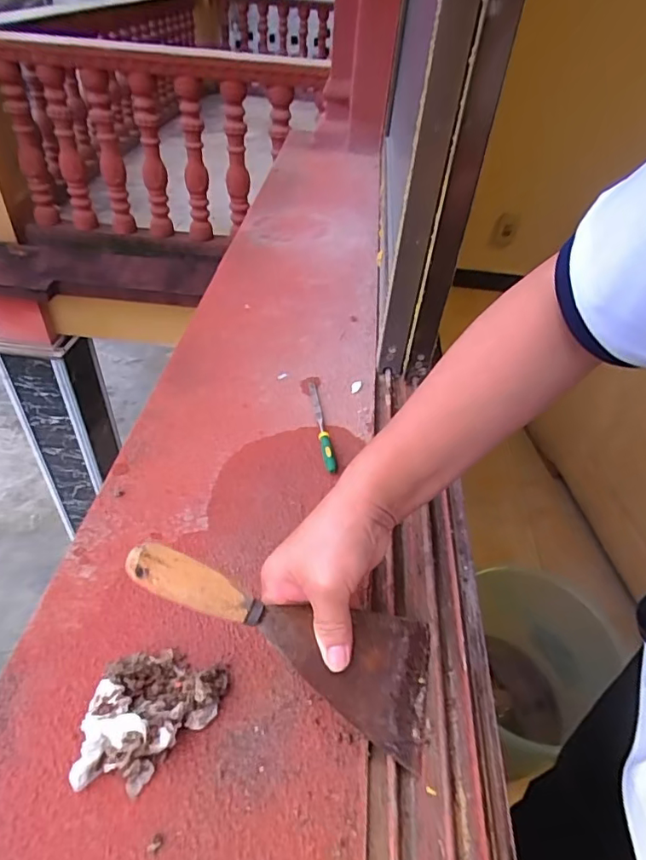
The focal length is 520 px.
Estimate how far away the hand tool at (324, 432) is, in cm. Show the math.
Edge pixels: (310, 379), (333, 474)
Real size parallel to the image plane: about 10.7 cm
Apparent size = sqrt((333 - 310)^2 + (474 - 379)^2) = 98 px
Depth = focal length * real size / apparent size = 520 * 10.7 / 98 = 56.8 cm
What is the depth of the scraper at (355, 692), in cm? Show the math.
Edge pixels: (130, 550), (421, 748)
Real size parallel to the image plane: about 22.4 cm
Apparent size = sqrt((421 - 130)^2 + (748 - 550)^2) = 352 px
Depth = focal length * real size / apparent size = 520 * 22.4 / 352 = 33.1 cm
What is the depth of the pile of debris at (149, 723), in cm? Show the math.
Edge pixels: (183, 655), (126, 793)
Real size parallel to the image plane: about 9.7 cm
Apparent size = sqrt((183 - 126)^2 + (793 - 655)^2) = 149 px
Depth = focal length * real size / apparent size = 520 * 9.7 / 149 = 33.9 cm
